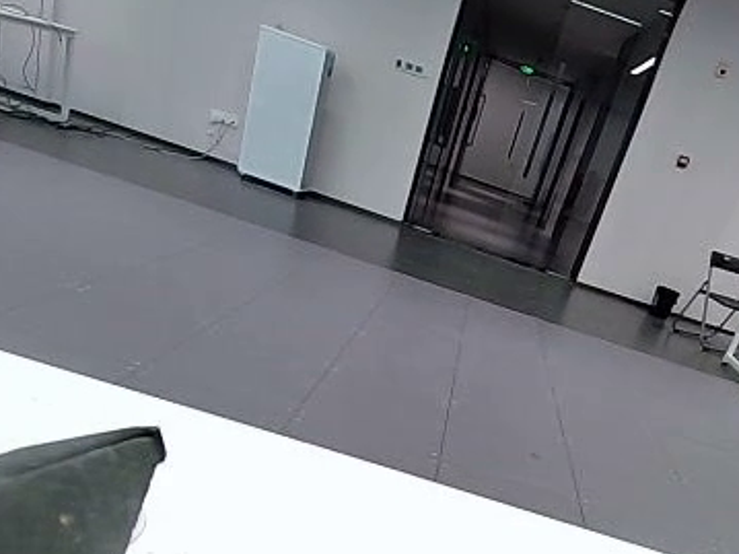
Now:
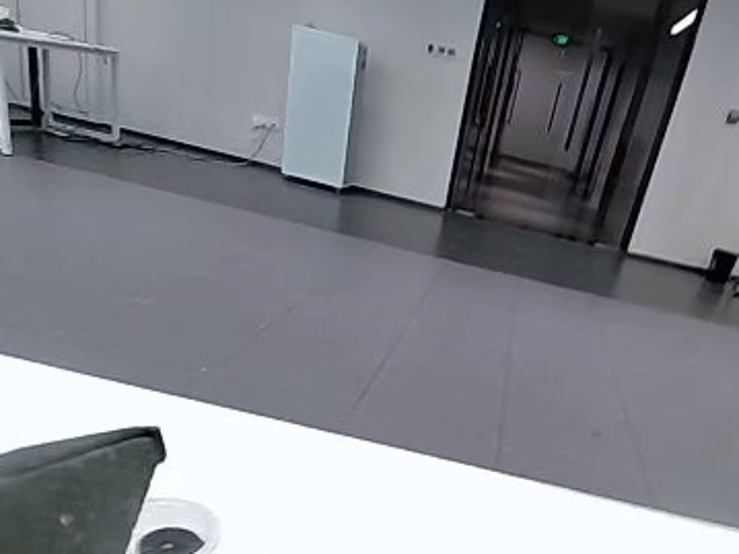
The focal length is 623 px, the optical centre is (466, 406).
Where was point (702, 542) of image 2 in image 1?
out of view
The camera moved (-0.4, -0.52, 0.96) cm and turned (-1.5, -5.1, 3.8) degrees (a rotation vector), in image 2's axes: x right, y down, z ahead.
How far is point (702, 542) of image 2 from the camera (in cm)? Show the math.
In image 1: out of view, so can't triangulate
Depth ≈ 41.9 cm
